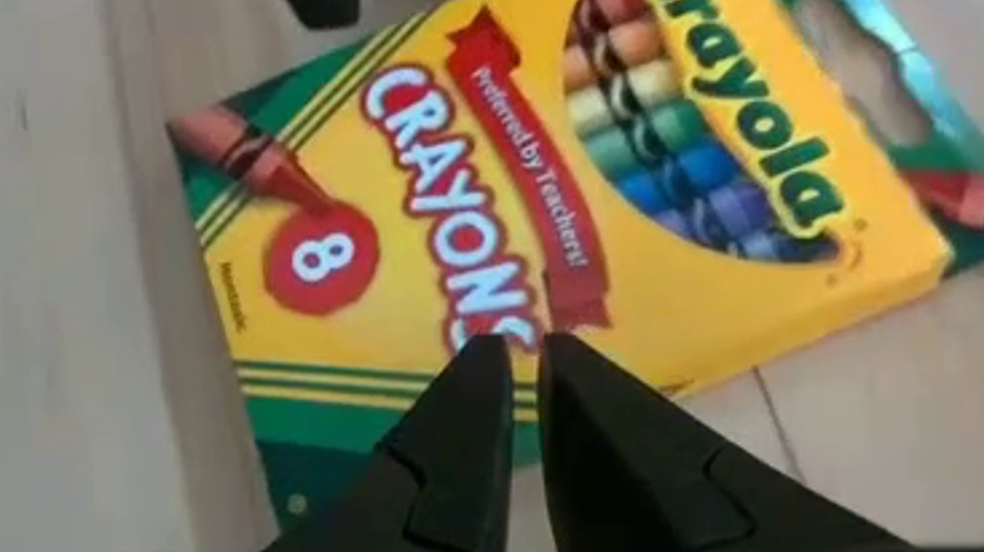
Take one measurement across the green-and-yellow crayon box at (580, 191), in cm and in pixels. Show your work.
True size ≈ 9.5 cm
Endpoints: (227, 337), (834, 87)
Size in the image = √((834 − 227)² + (337 − 87)²) = 656 px
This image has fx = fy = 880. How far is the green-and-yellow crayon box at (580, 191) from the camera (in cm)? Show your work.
Depth = focal length × true size / size in the image = 880 × 9.5 / 656 = 12.7 cm
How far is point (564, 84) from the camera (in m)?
0.133
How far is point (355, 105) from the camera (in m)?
0.138
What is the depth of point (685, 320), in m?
0.117
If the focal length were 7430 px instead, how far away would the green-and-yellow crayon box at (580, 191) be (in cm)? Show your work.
Depth = focal length × true size / size in the image = 7430 × 9.5 / 656 = 107.6 cm
